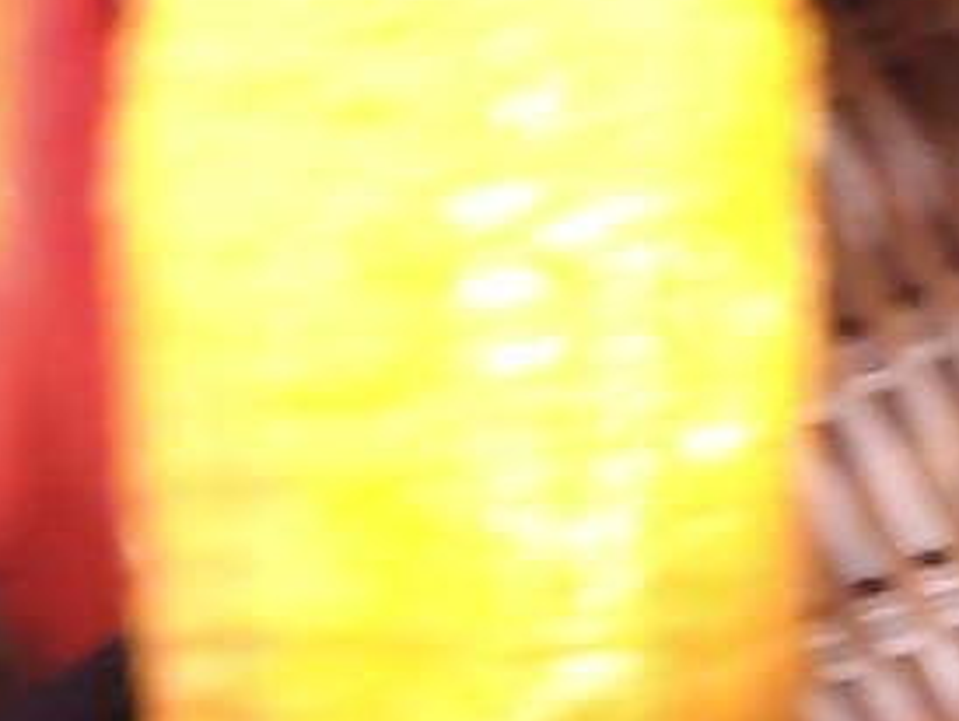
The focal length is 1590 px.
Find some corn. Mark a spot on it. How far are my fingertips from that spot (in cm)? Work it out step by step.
Where the fingertips would meet: at (627, 664), depth ≈ 12.3 cm
Corn: at (460, 173), depth ≈ 9.5 cm
Ahead = object depth − fingertip depth = 9.5 − 12.3 = -2.8 cm
Right of the fingertips ≈ -1.0 cm
Down from the fingertips ≈ -3.6 cm
Straight-line distance = √(ahead² + right² + down²) = √((-2.8)² + (-1.0)² + (-3.6)²) = 4.7 cm
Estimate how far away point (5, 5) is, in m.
0.115
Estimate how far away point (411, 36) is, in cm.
9.6
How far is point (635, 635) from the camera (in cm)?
9.6
